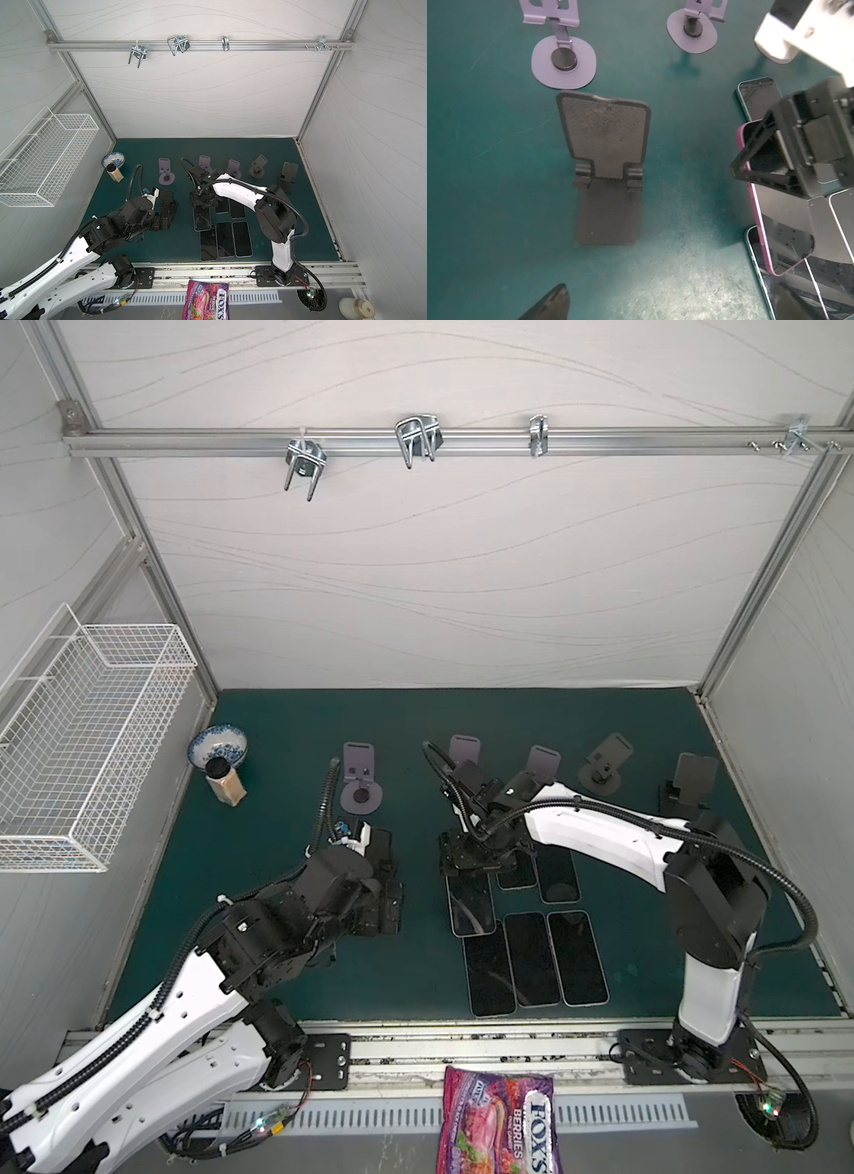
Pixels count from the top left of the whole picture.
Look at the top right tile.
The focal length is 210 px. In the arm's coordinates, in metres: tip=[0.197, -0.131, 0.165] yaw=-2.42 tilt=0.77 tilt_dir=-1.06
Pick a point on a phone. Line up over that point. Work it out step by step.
Phone: at (778, 231)
Where the gripper would land: (640, 264)
Error right in the picture ≈ 0.128 m
Error up in the picture ≈ 0.032 m
Picture right, in the arm's axes = (cos(yaw), sin(yaw)) = (cos(-2.42), sin(-2.42)) = (-0.751, -0.661)
Picture up, in the arm's axes = (-sin(yaw), cos(yaw)) = (0.661, -0.751)
Move = error right × picture right + error up × picture up = 0.128 × (-0.751, -0.661) + 0.032 × (0.661, -0.751) = (-0.075, -0.109) m
Target = tip + move = (0.197, -0.131) + (-0.075, -0.109) = (0.122, -0.240) m
Length of the move = √((-0.075)² + (-0.109)²) = 0.132 m
Lined up already (within 0.02 m)? 0.132 ≥ 0.02, so no
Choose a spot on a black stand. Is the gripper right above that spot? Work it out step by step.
Black stand: at (606, 167)
Where the gripper would land: (640, 264)
Error right in the picture ≈ -0.041 m
Error up in the picture ≈ 0.091 m
Picture right, in the arm's axes = (cos(yaw), sin(yaw)) = (cos(-2.42), sin(-2.42)) = (-0.751, -0.661)
Picture up, in the arm's axes = (-sin(yaw), cos(yaw)) = (0.661, -0.751)
Move = error right × picture right + error up × picture up = -0.041 × (-0.751, -0.661) + 0.091 × (0.661, -0.751) = (0.091, -0.041) m
Target = tip + move = (0.197, -0.131) + (0.091, -0.041) = (0.288, -0.172) m
Length of the move = √(0.091² + (-0.041)²) = 0.100 m
Lined up (within 0.02 m)? 0.100 ≥ 0.02, so no
